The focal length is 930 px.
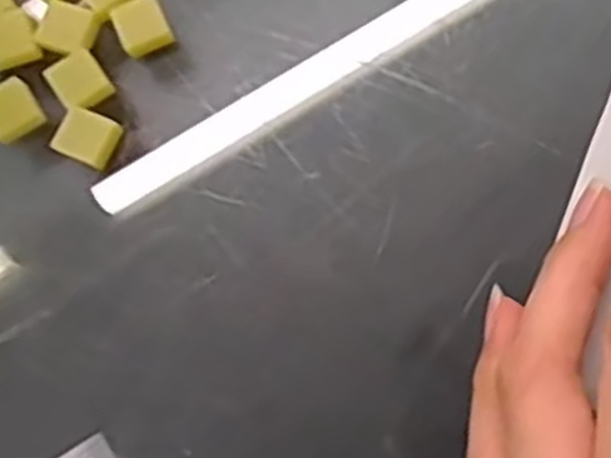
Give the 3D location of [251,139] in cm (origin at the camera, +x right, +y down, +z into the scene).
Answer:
(-4.9, -8.6, 91.8)

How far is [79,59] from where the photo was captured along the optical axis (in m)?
0.216

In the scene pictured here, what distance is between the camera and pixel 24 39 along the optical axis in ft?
0.716

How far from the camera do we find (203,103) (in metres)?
1.009

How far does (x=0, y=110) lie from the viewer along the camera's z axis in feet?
0.703

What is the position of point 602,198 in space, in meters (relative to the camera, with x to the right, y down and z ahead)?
(0.061, -0.006, 0.183)

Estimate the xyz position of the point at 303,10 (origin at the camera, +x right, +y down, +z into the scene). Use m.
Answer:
(0.000, -0.235, 1.016)

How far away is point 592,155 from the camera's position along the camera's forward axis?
0.642 feet

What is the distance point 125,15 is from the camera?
213mm

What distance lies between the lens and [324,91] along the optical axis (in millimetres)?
898

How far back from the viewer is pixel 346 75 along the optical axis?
892mm

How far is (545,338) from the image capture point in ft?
0.549
